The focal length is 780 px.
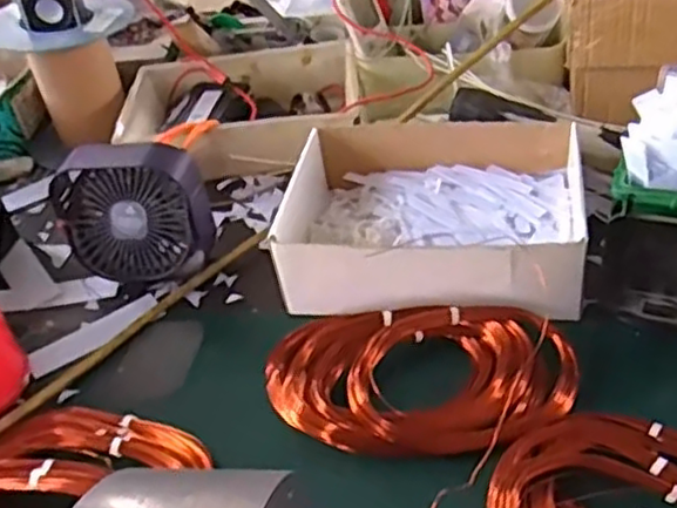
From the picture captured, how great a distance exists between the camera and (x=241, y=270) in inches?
28.19

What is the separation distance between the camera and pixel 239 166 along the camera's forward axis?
2.708 feet

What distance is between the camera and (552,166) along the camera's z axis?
70.3cm

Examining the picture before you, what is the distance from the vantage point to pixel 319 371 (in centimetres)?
56.5

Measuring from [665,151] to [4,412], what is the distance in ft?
1.680

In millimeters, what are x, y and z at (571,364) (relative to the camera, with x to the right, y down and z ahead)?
(166, 78, 537)

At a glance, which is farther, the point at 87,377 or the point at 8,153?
the point at 8,153

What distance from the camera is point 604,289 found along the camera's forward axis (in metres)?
0.561

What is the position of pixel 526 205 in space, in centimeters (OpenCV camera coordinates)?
(16.3, -4.2, 66.2)

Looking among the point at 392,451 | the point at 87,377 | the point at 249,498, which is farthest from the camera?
the point at 87,377

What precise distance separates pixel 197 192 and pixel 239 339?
13.6 cm

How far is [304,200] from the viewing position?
0.680 m

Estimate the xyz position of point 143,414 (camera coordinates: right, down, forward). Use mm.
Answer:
(-143, 119, 592)

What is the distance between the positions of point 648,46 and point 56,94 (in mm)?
631

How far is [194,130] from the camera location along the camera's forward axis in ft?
2.592

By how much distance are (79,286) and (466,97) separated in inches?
15.38

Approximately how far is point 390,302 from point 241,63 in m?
0.447

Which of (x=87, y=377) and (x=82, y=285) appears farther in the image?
(x=82, y=285)

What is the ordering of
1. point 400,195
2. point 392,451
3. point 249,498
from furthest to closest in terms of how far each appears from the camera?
point 400,195 → point 392,451 → point 249,498

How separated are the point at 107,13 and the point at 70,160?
0.815 ft

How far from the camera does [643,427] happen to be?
50.0 cm

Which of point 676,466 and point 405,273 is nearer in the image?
point 676,466

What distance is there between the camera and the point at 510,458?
489 mm
